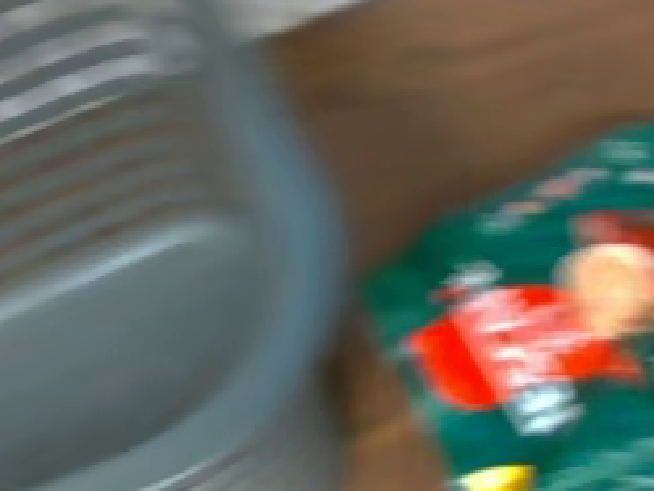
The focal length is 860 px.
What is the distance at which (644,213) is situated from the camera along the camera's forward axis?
0.443 metres

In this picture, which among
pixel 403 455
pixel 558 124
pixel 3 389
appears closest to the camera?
pixel 403 455

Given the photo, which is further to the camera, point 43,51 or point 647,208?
point 43,51

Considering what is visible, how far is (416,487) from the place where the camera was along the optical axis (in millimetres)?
489

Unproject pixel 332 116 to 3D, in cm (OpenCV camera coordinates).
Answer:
(0.6, -9.5, 64.1)

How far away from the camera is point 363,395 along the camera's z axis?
0.525 metres

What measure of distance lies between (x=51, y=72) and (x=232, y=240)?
0.483 feet

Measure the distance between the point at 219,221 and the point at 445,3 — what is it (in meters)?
0.259

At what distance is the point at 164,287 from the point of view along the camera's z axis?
0.556 meters

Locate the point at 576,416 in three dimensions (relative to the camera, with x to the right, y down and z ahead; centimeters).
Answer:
(12.9, 8.8, 42.7)

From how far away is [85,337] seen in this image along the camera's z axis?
0.550m

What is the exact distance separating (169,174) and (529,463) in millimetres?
292

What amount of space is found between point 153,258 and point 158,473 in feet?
0.967

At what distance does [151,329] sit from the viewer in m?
0.543

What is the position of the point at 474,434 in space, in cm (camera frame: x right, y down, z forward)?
(8.3, 10.6, 46.9)

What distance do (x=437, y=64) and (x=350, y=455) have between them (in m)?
0.304

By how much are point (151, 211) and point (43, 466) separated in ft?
0.561

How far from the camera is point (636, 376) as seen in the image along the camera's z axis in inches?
16.39

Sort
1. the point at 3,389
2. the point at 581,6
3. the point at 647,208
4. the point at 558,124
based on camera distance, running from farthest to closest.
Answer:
the point at 581,6
the point at 558,124
the point at 3,389
the point at 647,208

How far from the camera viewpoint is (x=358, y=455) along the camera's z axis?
1.662ft

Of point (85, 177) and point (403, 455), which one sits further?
point (85, 177)

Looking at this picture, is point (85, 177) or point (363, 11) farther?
point (363, 11)

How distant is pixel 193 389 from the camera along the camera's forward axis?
1.694 ft
